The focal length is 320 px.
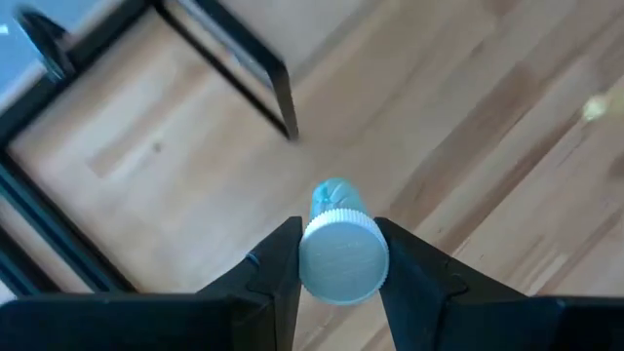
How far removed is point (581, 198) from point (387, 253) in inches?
13.77

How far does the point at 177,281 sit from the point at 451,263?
0.314 m

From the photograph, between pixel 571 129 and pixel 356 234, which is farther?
pixel 571 129

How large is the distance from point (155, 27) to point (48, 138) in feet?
0.534

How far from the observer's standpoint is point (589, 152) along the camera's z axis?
1.073ft

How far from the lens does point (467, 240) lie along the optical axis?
1.058 ft

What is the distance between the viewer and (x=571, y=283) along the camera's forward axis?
1.046 ft

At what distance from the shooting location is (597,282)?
1.045 ft

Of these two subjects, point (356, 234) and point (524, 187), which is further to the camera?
point (524, 187)

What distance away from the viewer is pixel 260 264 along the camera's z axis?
0.229ft

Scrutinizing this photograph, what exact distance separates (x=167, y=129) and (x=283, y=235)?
0.291 m

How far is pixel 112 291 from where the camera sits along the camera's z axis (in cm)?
30.9

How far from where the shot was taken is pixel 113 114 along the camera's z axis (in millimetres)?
331

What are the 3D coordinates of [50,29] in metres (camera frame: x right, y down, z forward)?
(-0.264, -0.149, 0.313)

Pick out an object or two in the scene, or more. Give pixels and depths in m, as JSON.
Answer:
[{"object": "small pale-blue bottle", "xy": [339, 248], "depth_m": 0.086}]

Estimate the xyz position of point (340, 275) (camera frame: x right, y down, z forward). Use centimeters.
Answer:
(0.7, 2.7, 8.7)

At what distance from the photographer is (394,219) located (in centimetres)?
32.5

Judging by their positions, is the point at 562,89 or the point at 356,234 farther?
the point at 562,89
